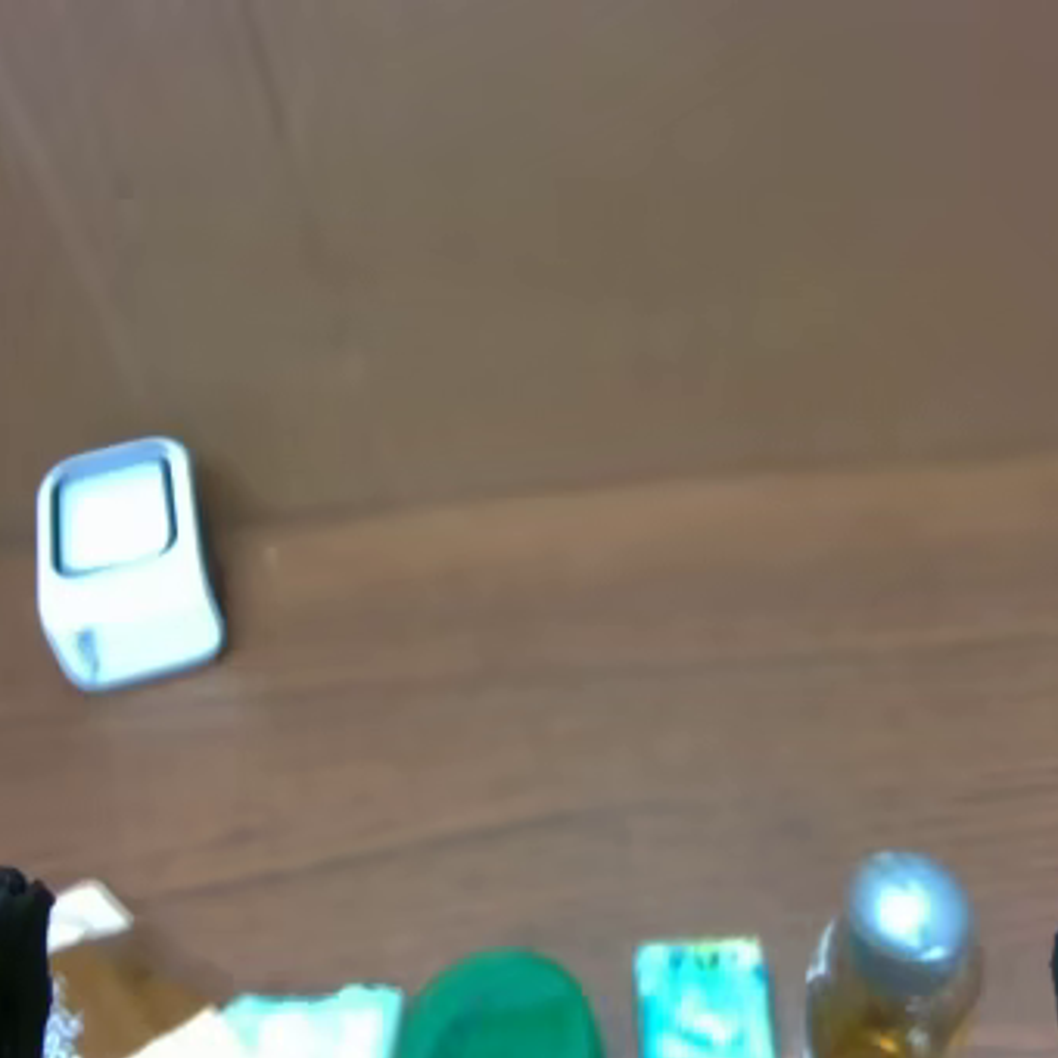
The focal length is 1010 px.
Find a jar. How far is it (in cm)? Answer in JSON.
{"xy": [505, 1037], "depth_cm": 32.1}
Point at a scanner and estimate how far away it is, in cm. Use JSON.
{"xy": [129, 561], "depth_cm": 56.9}
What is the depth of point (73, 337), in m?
0.608
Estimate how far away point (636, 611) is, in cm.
58.5
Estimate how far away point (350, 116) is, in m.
0.526
